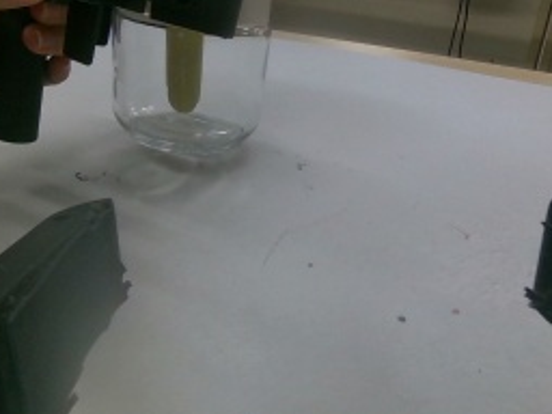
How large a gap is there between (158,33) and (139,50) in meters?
0.02

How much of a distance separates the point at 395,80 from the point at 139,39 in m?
0.24

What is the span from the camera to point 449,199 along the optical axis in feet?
0.81

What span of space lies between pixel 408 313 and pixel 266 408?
67 mm

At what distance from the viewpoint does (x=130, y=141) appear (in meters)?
0.32

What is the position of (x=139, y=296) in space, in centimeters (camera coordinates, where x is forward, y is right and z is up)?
(19.8, -5.7, -3.7)

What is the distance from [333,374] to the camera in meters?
0.16

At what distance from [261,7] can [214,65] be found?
1.49 inches

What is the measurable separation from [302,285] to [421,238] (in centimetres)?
6.5

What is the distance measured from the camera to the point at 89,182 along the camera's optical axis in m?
0.27

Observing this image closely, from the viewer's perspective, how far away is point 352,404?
0.505 feet

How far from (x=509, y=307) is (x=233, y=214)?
0.438ft

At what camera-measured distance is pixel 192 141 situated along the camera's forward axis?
0.852ft

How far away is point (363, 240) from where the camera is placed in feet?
0.73

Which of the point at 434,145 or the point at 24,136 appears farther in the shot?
the point at 434,145

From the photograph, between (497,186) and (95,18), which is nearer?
(95,18)

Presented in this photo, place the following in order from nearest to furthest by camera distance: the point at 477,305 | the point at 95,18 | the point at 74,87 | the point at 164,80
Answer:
the point at 477,305 < the point at 95,18 < the point at 164,80 < the point at 74,87

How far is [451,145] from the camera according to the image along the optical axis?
0.30m

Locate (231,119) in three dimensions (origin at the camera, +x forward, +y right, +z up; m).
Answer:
(0.258, -0.024, 0.048)

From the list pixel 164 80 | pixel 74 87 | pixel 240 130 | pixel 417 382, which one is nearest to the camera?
pixel 417 382

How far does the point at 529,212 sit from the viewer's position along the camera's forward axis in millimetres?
237

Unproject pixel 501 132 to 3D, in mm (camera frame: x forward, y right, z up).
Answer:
(312, 153, 51)

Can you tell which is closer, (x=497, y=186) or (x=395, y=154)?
(x=497, y=186)
